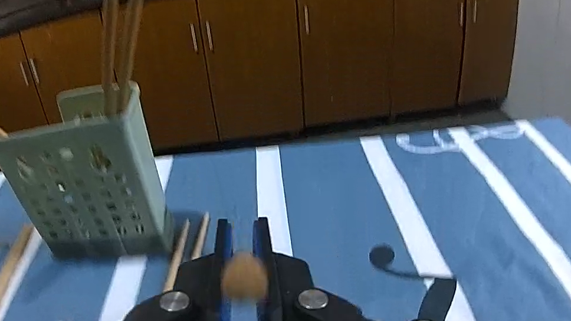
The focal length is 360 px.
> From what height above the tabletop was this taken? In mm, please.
241
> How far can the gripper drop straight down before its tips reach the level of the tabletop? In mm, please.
144
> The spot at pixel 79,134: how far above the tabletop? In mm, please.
134
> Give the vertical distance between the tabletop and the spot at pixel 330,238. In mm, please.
0
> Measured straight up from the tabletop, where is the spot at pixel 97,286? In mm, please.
0
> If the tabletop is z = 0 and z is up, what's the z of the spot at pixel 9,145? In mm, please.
135
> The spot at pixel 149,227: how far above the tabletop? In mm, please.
33
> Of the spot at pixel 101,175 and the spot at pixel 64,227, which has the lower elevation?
spot at pixel 64,227
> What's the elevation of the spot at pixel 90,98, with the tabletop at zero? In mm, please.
141
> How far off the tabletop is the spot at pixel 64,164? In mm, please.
110
